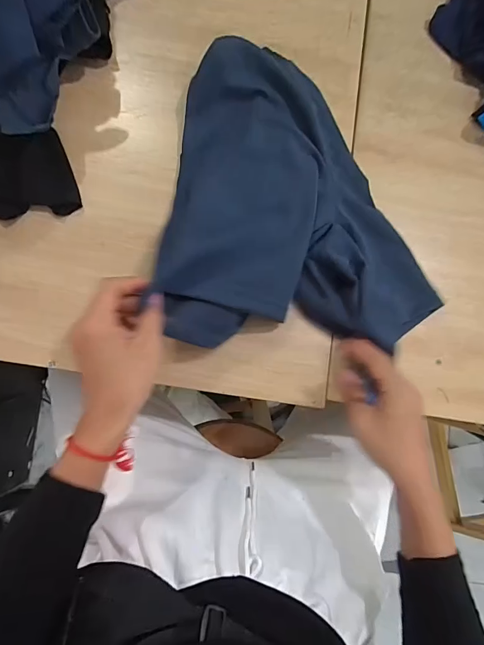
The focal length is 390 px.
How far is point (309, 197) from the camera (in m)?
0.494
